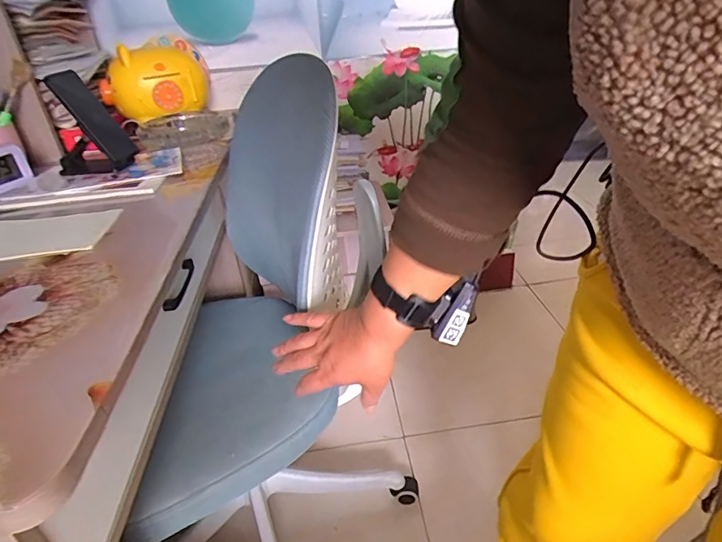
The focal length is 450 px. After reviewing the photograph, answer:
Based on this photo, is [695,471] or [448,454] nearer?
[695,471]

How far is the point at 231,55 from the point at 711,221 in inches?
49.63

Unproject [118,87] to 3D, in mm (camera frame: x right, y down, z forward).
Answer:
(-544, -413, 1018)

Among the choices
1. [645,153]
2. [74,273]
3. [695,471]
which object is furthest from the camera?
[74,273]

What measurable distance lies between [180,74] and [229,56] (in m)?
0.170

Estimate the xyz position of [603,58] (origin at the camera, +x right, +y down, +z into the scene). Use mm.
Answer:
(90, -79, 168)

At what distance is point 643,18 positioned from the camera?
0.495 ft

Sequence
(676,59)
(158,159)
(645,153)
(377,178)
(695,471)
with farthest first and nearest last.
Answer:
(377,178)
(158,159)
(695,471)
(645,153)
(676,59)

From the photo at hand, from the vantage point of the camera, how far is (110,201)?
0.727 meters

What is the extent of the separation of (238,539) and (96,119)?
961 mm

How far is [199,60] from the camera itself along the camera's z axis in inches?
47.13

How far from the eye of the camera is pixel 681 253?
0.258 metres

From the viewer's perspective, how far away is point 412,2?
1.283 meters

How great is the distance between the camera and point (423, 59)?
4.338 ft

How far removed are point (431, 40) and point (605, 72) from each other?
1.286m

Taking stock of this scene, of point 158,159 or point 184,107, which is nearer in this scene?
point 158,159

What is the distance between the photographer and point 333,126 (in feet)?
1.773

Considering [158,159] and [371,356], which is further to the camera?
[158,159]

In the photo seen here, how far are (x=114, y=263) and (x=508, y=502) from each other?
0.589 m

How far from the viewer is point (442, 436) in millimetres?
1209

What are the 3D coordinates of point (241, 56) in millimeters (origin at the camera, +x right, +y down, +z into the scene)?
(-317, -569, 1201)

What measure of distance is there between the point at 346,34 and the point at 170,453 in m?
1.157

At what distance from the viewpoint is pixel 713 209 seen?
17.5 cm
